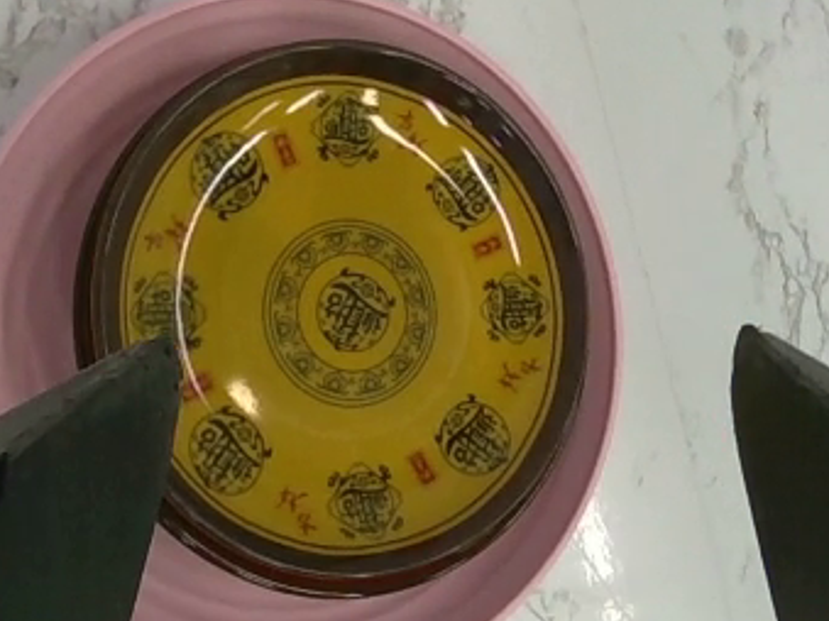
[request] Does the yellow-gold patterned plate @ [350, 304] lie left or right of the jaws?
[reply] left
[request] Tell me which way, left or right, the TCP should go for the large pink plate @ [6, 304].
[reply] left
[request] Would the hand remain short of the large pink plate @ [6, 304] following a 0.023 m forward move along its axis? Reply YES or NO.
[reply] YES
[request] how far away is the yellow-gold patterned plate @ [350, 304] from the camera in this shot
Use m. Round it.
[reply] 0.28 m
